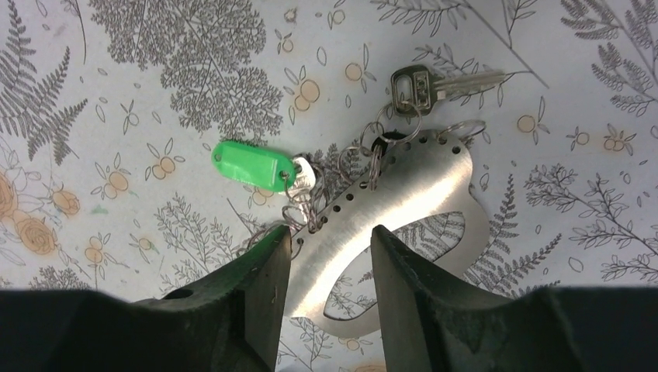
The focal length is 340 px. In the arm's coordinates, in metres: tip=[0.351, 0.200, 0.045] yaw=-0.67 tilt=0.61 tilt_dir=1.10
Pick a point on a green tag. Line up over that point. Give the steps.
Green tag: pixel (254, 166)
Where the gripper would land: (341, 203)
Gap right in the picture ≈ -0.047 m
Gap up in the picture ≈ 0.022 m
Picture right, in the arm's axes = (cos(yaw), sin(yaw)) = (cos(-0.67), sin(-0.67)) = (0.784, -0.621)
Picture up, in the arm's axes = (-sin(yaw), cos(yaw)) = (0.621, 0.784)
Move = gap right × picture right + gap up × picture up = -0.047 × (0.784, -0.621) + 0.022 × (0.621, 0.784) = (-0.023, 0.046) m
New position = tip + move = (0.351, 0.200) + (-0.023, 0.046) = (0.328, 0.246) m
Distance to move = √((-0.023)² + 0.046²) = 0.051 m
Lined up to begin with (within 0.02 m)? 0.051 ≥ 0.02, so no
